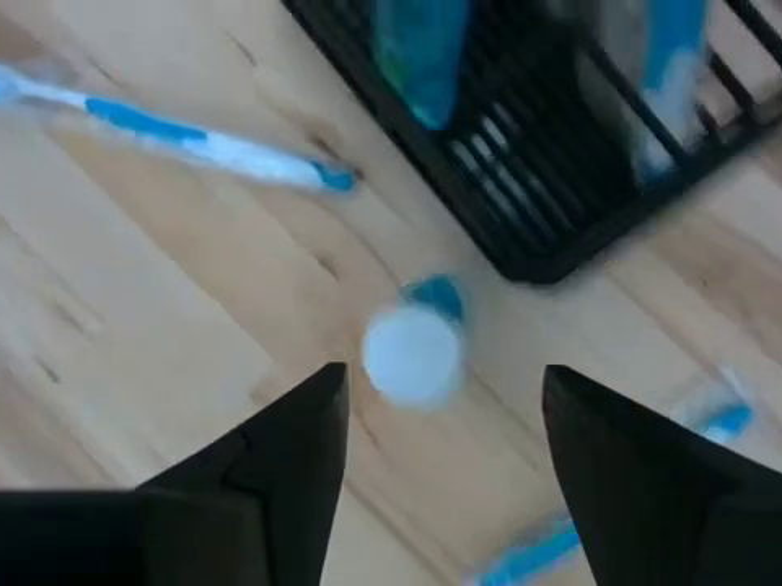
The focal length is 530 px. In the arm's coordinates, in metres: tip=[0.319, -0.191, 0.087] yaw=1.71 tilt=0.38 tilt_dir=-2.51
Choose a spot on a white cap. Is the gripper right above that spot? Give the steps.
White cap: at (412, 341)
Going straight down, the gripper lands at: (450, 377)
Gap right in the image ~ -0.008 m
Gap up in the image ~ 0.008 m
Image right, in the arm's axes = (cos(yaw), sin(yaw)) = (cos(1.71), sin(1.71)) = (-0.139, 0.990)
Image up, in the arm's axes = (-sin(yaw), cos(yaw)) = (-0.990, -0.139)
Move = gap right * image right + gap up * image up = -0.008 * (-0.139, 0.990) + 0.008 * (-0.990, -0.139) = (-0.007, -0.009) m
Target = tip + move = (0.319, -0.191) + (-0.007, -0.009) = (0.312, -0.200) m
Distance to move = sqrt((-0.007)**2 + (-0.009)**2) = 0.011 m
Lined up (within 0.02 m)? 0.011 < 0.02, so yes
